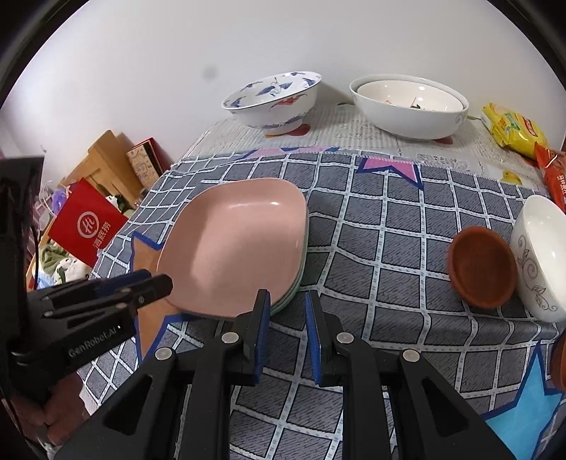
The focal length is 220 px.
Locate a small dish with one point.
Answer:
(481,265)

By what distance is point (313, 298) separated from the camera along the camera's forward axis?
0.355 ft

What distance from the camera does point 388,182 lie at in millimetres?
224

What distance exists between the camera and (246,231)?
22.3 cm

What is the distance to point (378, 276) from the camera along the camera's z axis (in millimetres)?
170

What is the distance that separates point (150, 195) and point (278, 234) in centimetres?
30.3

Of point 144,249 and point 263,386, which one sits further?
point 144,249

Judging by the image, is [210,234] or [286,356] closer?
[286,356]

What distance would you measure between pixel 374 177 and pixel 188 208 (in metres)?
0.217

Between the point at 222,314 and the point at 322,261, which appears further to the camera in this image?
the point at 322,261

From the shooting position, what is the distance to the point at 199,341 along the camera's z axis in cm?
17.9

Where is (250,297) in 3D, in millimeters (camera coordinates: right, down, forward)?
(-31, 48, 179)

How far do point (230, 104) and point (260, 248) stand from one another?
304mm

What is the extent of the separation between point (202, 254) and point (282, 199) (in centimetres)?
10.2

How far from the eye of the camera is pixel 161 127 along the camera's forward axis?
0.546m

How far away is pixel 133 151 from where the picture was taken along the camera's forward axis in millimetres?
593

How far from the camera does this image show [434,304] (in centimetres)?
14.2

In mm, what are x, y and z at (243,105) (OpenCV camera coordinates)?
(-86, -270, 366)

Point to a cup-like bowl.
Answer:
(541, 255)
